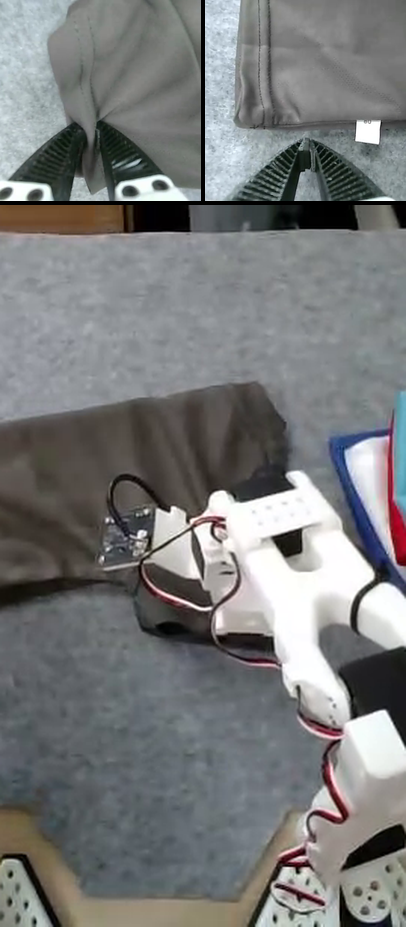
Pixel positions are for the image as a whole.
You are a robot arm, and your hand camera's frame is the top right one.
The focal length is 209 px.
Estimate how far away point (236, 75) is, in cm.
13.8
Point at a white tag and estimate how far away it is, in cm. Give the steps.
Location: (368, 132)
Edges: (355, 131), (380, 132)
Apparent size = sqrt((380 - 355)^2 + (132 - 131)^2) = 25 px
Real size: about 1.4 cm
Distance from the camera = focal length * real size / apparent size = 209 * 1.4 / 25 = 11.7 cm
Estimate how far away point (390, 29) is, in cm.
14.1
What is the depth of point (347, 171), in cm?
9.8
